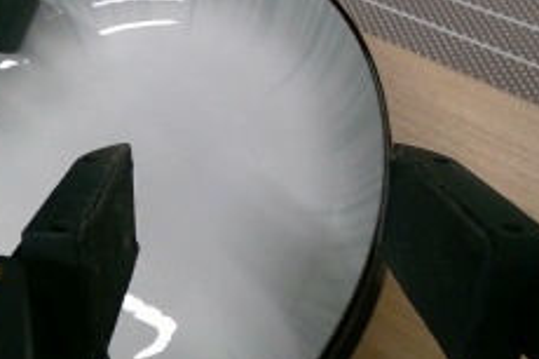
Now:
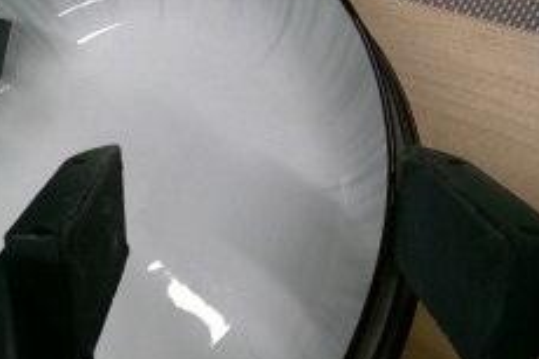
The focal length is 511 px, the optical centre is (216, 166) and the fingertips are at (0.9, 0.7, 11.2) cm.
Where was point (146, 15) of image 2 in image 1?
[174, 21]
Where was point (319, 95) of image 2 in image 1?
[327, 125]
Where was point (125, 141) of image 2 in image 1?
[135, 138]
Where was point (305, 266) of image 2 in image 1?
[289, 278]
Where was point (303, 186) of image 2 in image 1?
[298, 207]
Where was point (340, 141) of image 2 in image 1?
[339, 172]
